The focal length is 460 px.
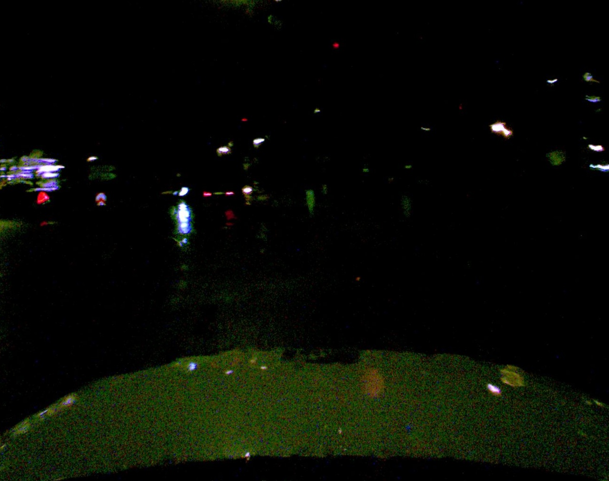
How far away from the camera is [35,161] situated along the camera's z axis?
3237cm

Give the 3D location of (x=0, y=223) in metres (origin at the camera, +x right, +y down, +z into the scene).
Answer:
(-23.89, -1.52, 36.84)

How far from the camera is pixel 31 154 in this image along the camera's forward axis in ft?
105

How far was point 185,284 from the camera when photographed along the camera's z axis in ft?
23.5

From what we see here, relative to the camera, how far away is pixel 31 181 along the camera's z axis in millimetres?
32447

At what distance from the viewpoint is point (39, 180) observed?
3266 cm

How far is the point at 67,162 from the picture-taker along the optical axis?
27.9 metres

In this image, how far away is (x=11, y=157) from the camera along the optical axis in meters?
31.6

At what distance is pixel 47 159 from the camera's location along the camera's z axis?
32.7 metres

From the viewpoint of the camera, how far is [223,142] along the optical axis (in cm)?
2701
